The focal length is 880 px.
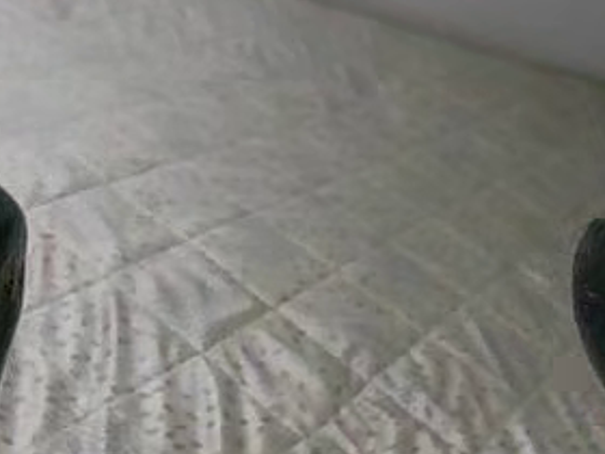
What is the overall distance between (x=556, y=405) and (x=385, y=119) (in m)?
0.446

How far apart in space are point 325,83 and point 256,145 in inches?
9.14

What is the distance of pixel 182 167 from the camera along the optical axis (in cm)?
81.0

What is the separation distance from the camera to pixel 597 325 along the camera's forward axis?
0.335 ft

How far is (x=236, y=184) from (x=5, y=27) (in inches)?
12.40

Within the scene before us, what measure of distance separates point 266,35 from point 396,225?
1.304 ft

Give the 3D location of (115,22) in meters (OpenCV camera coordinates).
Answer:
(-0.218, -0.237, 1.007)

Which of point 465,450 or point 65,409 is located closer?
point 65,409

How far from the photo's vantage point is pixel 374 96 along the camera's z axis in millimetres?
1119

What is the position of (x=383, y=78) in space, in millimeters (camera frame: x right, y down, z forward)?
(108, -197, 1181)

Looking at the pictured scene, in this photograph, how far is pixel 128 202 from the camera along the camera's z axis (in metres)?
0.736

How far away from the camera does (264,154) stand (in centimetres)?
88.6

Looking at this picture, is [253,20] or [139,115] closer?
[139,115]

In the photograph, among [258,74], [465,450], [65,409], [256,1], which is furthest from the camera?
[256,1]

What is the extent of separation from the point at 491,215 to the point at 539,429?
31.9 centimetres

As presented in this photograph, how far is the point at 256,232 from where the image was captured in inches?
30.25

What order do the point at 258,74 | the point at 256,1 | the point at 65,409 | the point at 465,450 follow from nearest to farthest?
the point at 65,409
the point at 465,450
the point at 258,74
the point at 256,1

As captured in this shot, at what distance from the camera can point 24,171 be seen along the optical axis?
0.716m

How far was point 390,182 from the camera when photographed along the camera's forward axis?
93.9cm

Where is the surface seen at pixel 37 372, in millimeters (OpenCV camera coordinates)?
(-167, 92, 551)

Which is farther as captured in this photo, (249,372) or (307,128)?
(307,128)

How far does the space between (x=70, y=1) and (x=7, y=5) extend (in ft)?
0.292

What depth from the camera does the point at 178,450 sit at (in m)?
0.545
